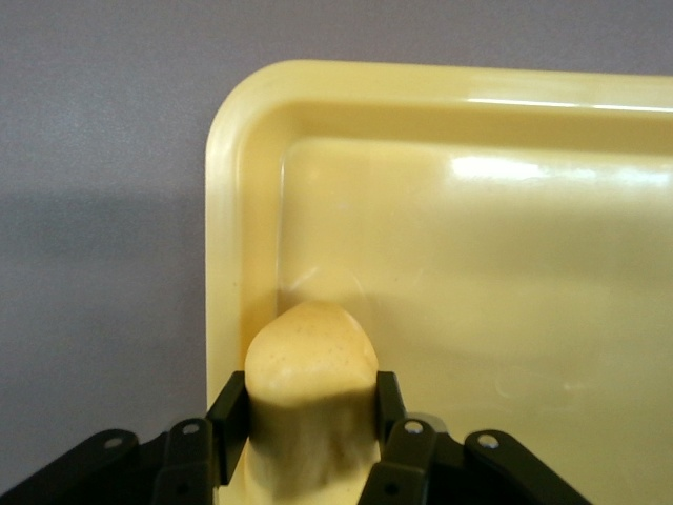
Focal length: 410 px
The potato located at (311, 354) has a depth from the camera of 5.3in.
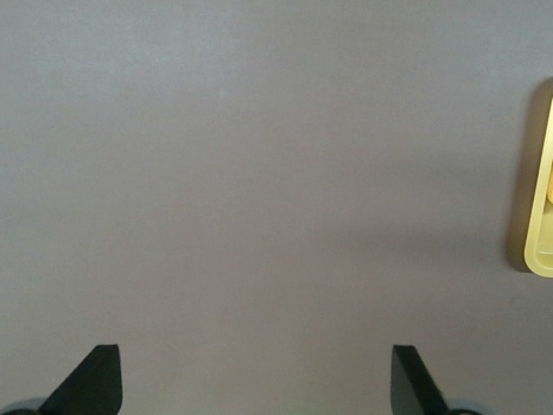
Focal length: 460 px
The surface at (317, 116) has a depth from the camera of 23.5in.
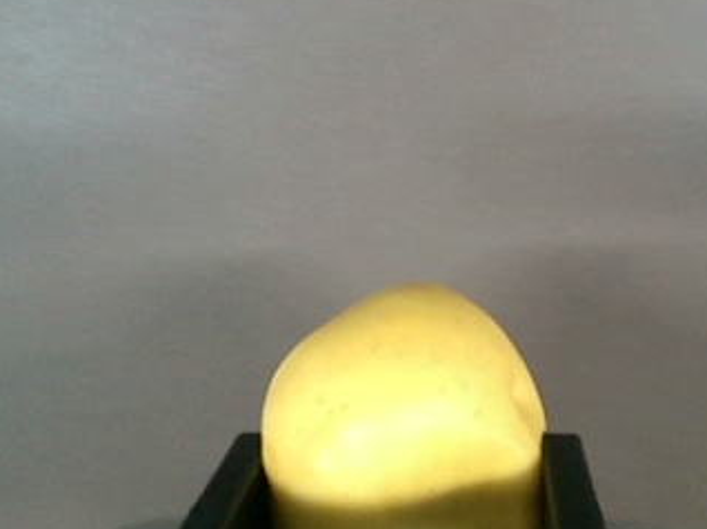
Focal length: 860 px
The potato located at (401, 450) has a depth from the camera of 5.4in.
